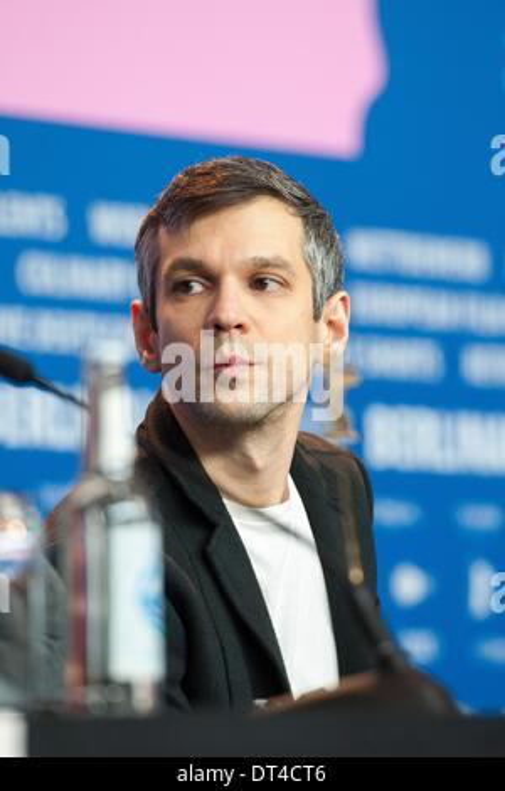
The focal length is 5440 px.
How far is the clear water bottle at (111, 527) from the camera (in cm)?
361.0
